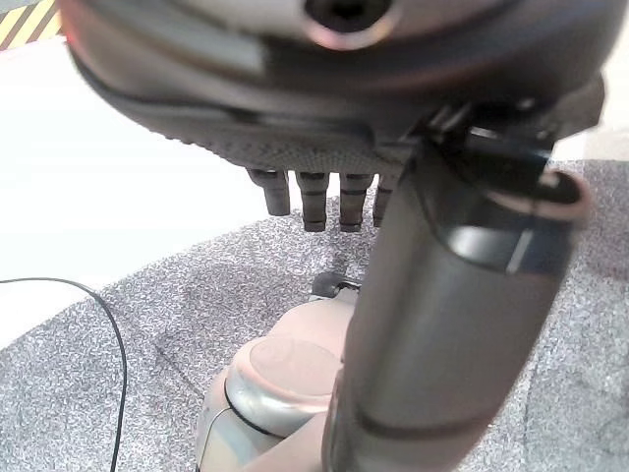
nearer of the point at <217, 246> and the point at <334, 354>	The point at <334, 354>.
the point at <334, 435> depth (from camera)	0.114 meters.
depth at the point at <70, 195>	0.522 meters.
